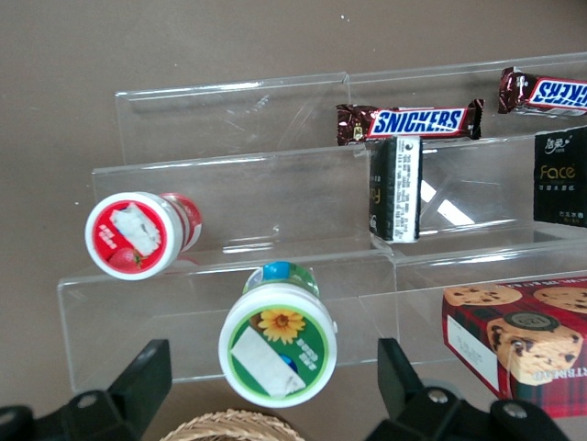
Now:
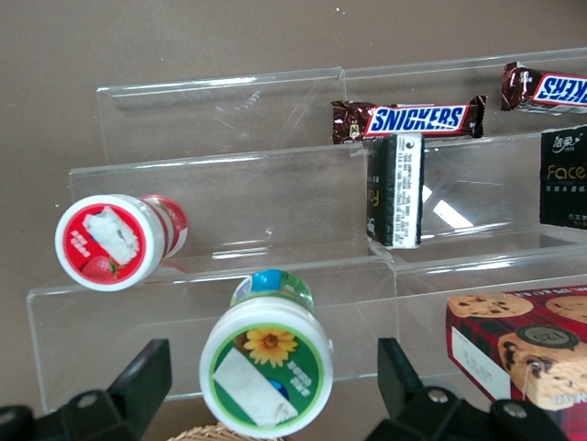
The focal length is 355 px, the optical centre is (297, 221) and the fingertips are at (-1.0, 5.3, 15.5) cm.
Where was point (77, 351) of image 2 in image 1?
[102, 336]
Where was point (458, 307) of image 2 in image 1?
[453, 297]
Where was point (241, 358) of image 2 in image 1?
[256, 336]
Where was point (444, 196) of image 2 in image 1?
[444, 194]
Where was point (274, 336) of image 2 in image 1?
[284, 316]
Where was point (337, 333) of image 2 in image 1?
[340, 321]
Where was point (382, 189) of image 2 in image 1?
[383, 188]
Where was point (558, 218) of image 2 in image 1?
[550, 215]
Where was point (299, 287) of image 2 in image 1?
[306, 277]
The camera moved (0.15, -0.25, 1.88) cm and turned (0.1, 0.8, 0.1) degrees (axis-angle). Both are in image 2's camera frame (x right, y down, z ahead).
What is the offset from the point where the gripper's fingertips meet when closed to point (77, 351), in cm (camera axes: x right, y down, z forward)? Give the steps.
In image 1: (102, 336)
Lens distortion: small
With the camera's turn undone = (102, 336) rotated by (-0.1, -0.8, -0.1) degrees = (96, 338)
Disparity in x = 96 - 77 = 19 px
Pixels from centre = 96 - 297 = -201 px
Depth = (focal length * move right - pixels from centre * move ahead) / disparity = (355 * 0.15 - (-201) * 1.88) / 19 = (53.25 - (-377.88)) / 19 = 431.13 / 19 = 22.7 cm
Right of the camera ~ -14.3 cm
Down from the camera ~ 8.4 cm
From the fingertips = (right, down, depth) - fingertips = (-14.3, 8.4, 22.7) - (-1.0, 5.3, 15.5) = (-13.3, 3.1, 7.2) cm
Would closing now pinch that exact spot? no
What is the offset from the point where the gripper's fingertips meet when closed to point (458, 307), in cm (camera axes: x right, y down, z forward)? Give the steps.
In image 1: (453, 297)
Lens distortion: small
With the camera's turn undone = (453, 297) rotated by (-0.1, -0.8, -0.1) degrees = (447, 297)
Disparity in x = 447 - 458 = -11 px
Pixels from centre = 447 - 297 = 150 px
Depth = (focal length * move right - pixels from centre * move ahead) / disparity = (355 * 0.15 - 150 * 1.88) / (-11) = (53.25 - 282) / (-11) = -228.75 / (-11) = 20.8 cm
Right of the camera = (x - centre x) * depth / focal length = (458 - 297) * 20.8 / 355 = 9.4 cm
Down from the camera = (y - centre y) * depth / focal length = (307 - 221) * 20.8 / 355 = 5.0 cm
From the fingertips = (right, down, depth) - fingertips = (9.4, 5.0, 20.8) - (-1.0, 5.3, 15.5) = (10.4, -0.3, 5.3) cm
Would closing now pinch that exact spot? no
